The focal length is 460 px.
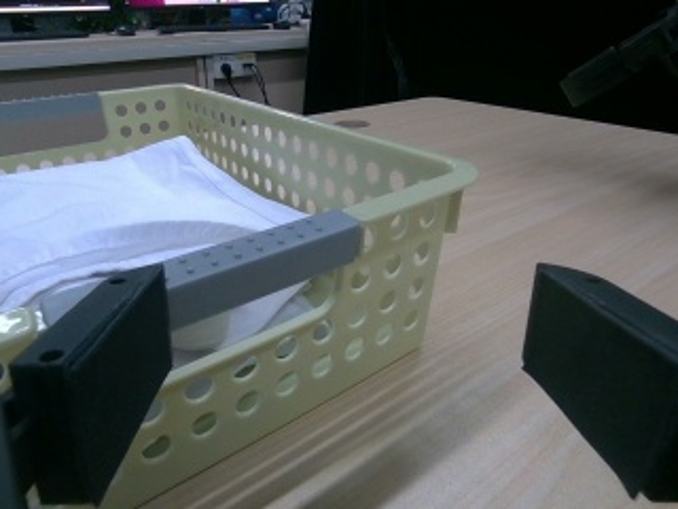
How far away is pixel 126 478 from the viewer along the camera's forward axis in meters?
0.130

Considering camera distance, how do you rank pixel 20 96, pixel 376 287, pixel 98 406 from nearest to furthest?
pixel 98 406, pixel 376 287, pixel 20 96

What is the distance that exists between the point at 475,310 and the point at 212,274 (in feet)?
0.542

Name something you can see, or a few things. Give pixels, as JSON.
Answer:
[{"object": "basket", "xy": [414, 181]}, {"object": "cloth", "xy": [75, 223]}]

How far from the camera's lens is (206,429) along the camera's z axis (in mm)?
143

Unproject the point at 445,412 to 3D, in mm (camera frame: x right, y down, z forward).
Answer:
(40, 59, 175)

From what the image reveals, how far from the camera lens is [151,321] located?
0.257 ft

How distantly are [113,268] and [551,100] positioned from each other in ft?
4.149

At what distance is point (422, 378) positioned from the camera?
19.1 cm

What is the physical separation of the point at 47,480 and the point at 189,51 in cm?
174.0

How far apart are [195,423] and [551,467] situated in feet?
0.386

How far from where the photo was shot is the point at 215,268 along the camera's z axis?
103 mm

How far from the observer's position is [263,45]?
171.9 centimetres

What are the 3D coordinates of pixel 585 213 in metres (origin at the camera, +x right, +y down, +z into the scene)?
(0.180, -0.030, 0.346)

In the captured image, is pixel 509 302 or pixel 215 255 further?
pixel 509 302

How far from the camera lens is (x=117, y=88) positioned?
1488 mm

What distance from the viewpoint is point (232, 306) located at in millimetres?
110

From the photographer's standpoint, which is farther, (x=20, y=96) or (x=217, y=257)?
(x=20, y=96)
